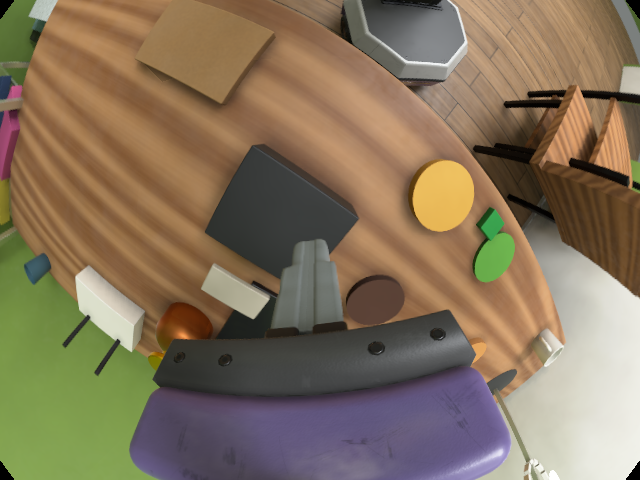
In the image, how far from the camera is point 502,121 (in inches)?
34.46

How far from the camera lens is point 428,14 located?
19.83 inches

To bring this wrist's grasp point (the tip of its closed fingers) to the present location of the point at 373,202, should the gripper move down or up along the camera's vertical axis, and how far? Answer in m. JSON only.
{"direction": "up", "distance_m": 0.062}

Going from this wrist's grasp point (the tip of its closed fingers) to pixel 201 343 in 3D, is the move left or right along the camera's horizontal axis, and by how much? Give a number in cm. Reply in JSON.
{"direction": "left", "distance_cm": 3.5}

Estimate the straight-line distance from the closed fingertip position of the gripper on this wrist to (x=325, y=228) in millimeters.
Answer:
109

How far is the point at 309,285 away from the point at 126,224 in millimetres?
387

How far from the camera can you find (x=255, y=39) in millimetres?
195

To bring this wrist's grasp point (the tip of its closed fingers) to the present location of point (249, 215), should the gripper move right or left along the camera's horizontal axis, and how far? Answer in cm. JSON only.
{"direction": "left", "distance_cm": 7.4}

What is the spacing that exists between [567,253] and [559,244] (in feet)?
0.280

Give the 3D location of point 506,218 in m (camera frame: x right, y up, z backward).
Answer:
(0.321, 0.037, -0.313)

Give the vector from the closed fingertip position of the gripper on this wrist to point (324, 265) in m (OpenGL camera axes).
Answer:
(0.006, 0.000, 0.037)

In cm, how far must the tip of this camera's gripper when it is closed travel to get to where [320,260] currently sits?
3.2

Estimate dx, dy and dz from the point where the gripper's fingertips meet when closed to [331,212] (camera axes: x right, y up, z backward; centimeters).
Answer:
(1.7, 4.2, -9.8)

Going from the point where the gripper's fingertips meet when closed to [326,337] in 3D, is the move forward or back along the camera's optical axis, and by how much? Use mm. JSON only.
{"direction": "back", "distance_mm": 90}

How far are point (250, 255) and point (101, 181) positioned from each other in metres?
0.318

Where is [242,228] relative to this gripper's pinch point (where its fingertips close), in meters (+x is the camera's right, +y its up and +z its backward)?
(-0.084, 0.026, -0.103)

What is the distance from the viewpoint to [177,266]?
1.113ft

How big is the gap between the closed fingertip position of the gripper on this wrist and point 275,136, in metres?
0.186

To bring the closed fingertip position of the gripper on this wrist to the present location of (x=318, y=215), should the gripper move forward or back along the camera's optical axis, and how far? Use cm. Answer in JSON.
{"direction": "forward", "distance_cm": 9.9}

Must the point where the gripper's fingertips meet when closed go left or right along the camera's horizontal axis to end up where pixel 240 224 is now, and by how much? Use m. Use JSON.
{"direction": "left", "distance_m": 0.086}
